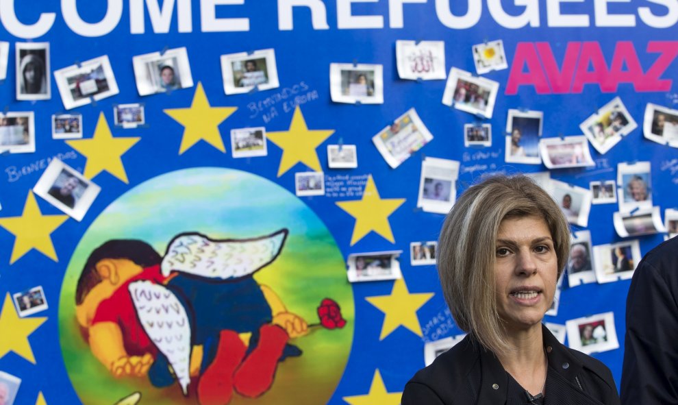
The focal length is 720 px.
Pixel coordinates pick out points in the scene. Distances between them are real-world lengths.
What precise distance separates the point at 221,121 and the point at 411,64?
26.3 inches

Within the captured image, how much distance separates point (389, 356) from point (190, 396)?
2.15 ft

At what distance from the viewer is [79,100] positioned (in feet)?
7.61

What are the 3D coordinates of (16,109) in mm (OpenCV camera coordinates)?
(-1032, -296, 2307)

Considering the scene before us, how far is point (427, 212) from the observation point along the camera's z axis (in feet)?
8.00

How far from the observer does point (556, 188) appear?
2525 millimetres

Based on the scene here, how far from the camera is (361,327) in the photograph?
7.82 ft

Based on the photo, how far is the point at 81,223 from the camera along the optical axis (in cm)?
231

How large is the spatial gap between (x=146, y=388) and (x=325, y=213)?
797mm

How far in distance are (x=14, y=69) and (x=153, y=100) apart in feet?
1.47

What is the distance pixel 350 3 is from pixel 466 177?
2.32 ft

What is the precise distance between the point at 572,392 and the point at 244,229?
3.98 ft

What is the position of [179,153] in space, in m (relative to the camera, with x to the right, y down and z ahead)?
(-0.52, -0.16, 2.35)

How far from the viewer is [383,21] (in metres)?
2.44

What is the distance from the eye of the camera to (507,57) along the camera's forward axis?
2.50 metres

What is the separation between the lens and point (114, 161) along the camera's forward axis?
233 centimetres

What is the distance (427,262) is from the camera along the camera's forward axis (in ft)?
7.97

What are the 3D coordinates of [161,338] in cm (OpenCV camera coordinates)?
(-56, 43, 229)
